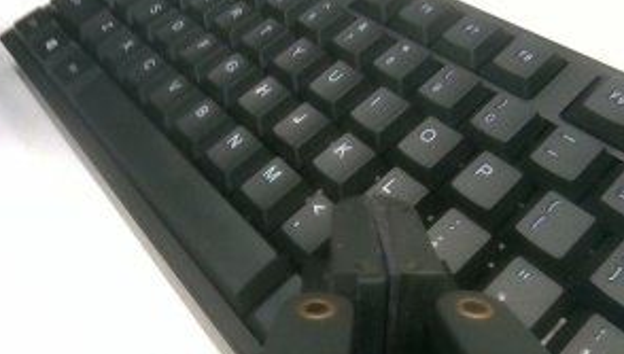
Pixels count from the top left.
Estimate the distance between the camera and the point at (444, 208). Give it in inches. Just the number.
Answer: 4.6
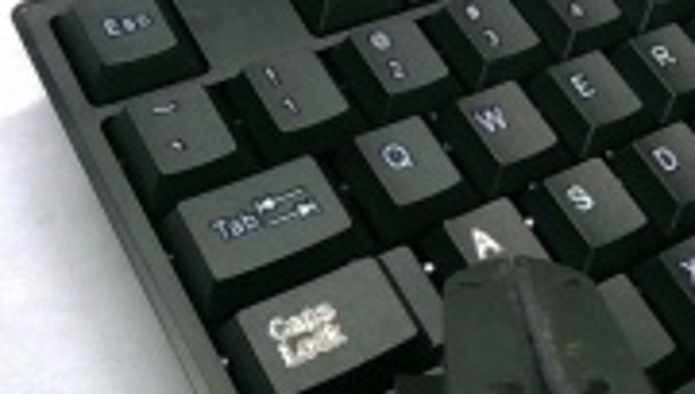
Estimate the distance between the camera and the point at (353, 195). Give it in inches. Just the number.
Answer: 5.3
